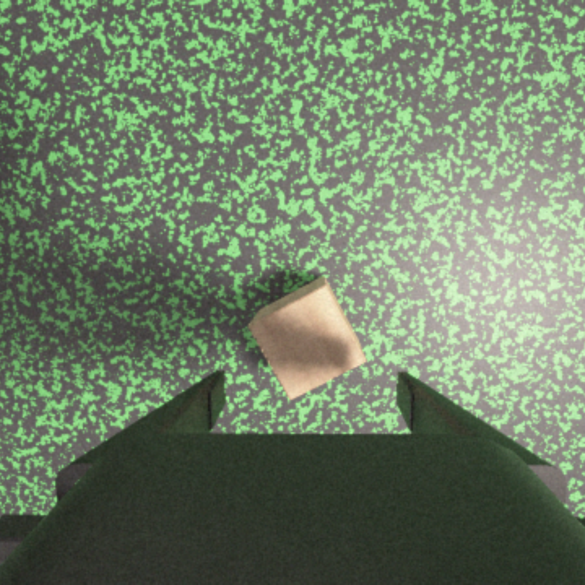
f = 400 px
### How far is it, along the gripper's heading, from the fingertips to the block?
2.9 centimeters

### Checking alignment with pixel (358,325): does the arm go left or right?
Right

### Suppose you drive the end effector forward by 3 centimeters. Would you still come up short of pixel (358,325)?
Yes

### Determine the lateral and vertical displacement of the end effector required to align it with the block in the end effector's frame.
Left: 0.2 centimeters / up: 1.0 centimeters

